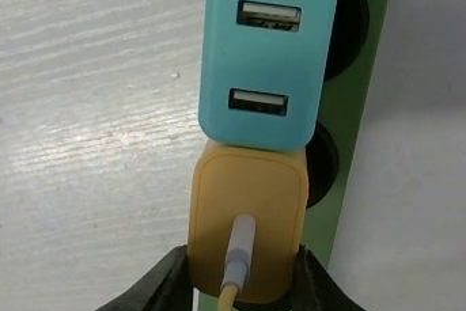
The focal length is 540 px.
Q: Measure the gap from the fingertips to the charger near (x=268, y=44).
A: 6.2 centimetres
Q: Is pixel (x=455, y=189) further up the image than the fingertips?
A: yes
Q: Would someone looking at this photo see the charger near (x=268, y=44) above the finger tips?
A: yes
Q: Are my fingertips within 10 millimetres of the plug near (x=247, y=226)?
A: no
